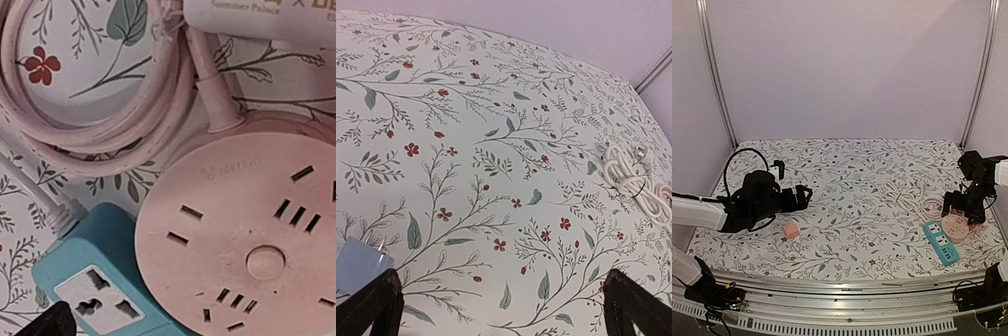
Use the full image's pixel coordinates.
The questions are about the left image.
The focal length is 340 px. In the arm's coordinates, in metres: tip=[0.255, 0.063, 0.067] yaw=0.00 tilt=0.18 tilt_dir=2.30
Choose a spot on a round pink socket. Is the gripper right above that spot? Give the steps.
Round pink socket: at (266, 239)
Going straight down, the gripper lands at: (230, 264)
Gap right in the picture ≈ 0.013 m
Gap up in the picture ≈ 0.012 m
Picture right, in the arm's axes = (cos(yaw), sin(yaw)) = (cos(0.00), sin(0.00)) = (1.000, 0.000)
Picture up, in the arm's axes = (-sin(yaw), cos(yaw)) = (0.000, 1.000)
Move = gap right * picture right + gap up * picture up = 0.013 * (1.000, 0.000) + 0.012 * (0.000, 1.000) = (0.013, 0.012) m
Target = tip + move = (0.255, 0.063) + (0.013, 0.012) = (0.268, 0.075) m
Distance to move = sqrt(0.013^2 + 0.012^2) = 0.018 m
Lined up (within 0.02 m)? 0.018 < 0.02, so yes
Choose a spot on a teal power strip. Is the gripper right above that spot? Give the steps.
Teal power strip: at (135, 325)
Going straight down, the gripper lands at: (230, 264)
Gap right in the picture ≈ -0.043 m
Gap up in the picture ≈ -0.039 m
Picture right, in the arm's axes = (cos(yaw), sin(yaw)) = (cos(0.00), sin(0.00)) = (1.000, 0.000)
Picture up, in the arm's axes = (-sin(yaw), cos(yaw)) = (0.000, 1.000)
Move = gap right * picture right + gap up * picture up = -0.043 * (1.000, 0.000) + (-0.039) * (0.000, 1.000) = (-0.043, -0.039) m
Target = tip + move = (0.255, 0.063) + (-0.043, -0.039) = (0.212, 0.024) m
Distance to move = sqrt((-0.043)^2 + (-0.039)^2) = 0.058 m
Lined up (within 0.02 m)? 0.058 >= 0.02, so no
